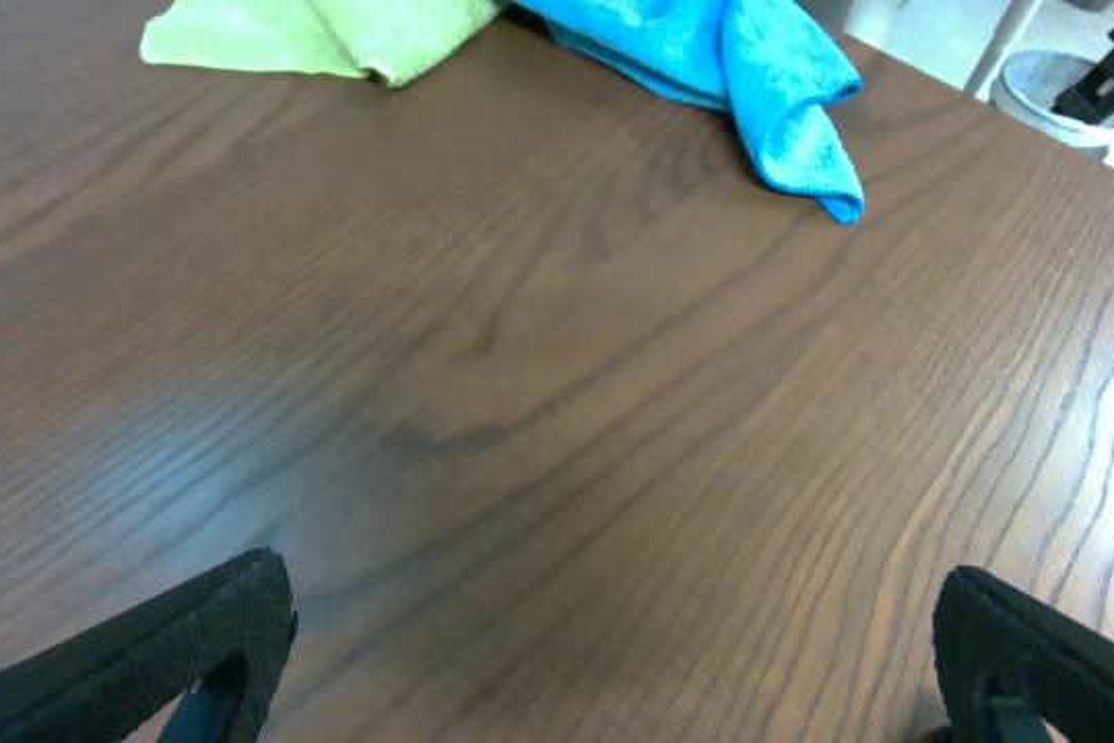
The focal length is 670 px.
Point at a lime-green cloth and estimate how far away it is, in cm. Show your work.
Position in the image: (339, 38)
Edges: (141, 43), (461, 43)
Size in pixels = 461 - 141 = 320 px
Actual size ≈ 17.5 cm
Depth = focal length × actual size / size in pixels = 670 × 17.5 / 320 = 36.6 cm
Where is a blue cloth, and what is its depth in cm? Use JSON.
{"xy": [743, 58], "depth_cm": 34.5}
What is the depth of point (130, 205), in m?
0.304
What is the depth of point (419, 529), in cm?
23.3
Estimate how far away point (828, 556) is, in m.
0.241
